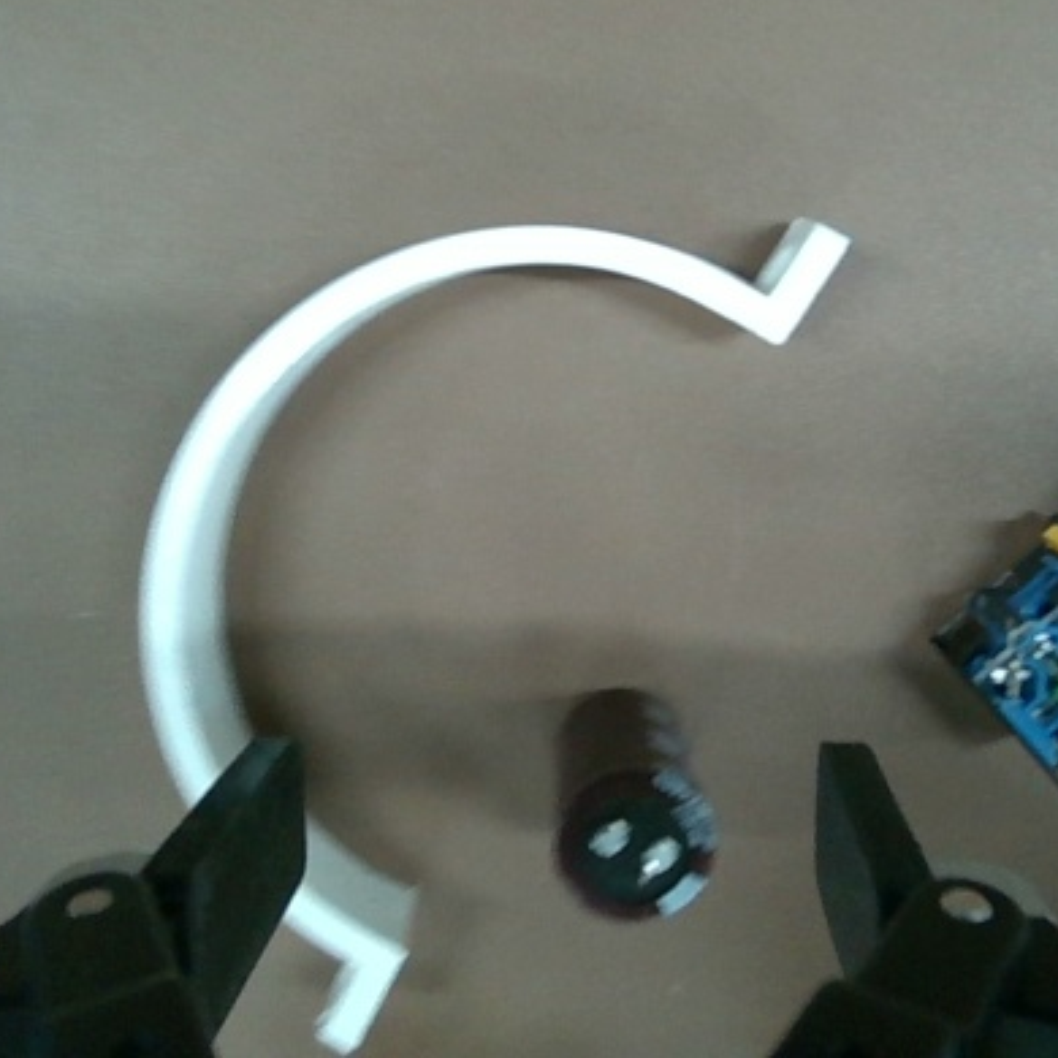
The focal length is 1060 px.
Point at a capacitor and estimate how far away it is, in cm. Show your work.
Location: (636, 839)
Opposite edges: (560, 804), (709, 804)
Size in the image = 709 - 560 = 149 px
Physical size ≈ 2.7 cm
Depth = focal length × physical size / size in the image = 1060 × 2.7 / 149 = 19.2 cm
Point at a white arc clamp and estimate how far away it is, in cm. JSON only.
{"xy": [348, 910], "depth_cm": 21.5}
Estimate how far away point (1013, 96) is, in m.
0.228
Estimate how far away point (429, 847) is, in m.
0.235
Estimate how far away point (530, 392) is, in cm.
22.8
